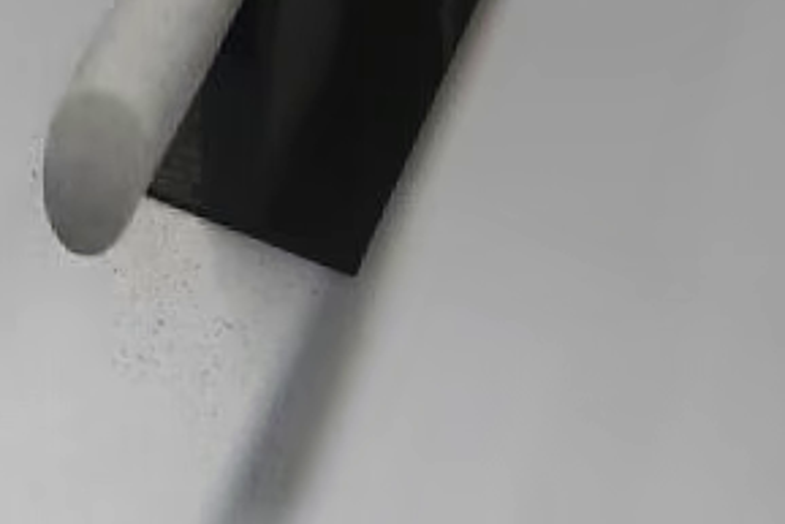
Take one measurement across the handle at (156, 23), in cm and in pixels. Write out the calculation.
True span ≈ 2.1 cm
Edges: (115, 2), (214, 53)
Apparent span = √((214 − 115)² + (53 − 2)²) = 111 px
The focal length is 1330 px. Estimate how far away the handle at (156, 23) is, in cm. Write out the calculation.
Distance = focal length × true span ÷ apparent span = 1330 × 2.1 ÷ 111 = 25.2 cm
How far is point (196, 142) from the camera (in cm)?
38.8
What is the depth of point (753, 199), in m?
0.399
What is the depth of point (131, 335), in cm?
37.2
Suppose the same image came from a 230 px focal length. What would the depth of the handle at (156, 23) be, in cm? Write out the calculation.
Distance = focal length × true span ÷ apparent span = 230 × 2.1 ÷ 111 = 4.4 cm
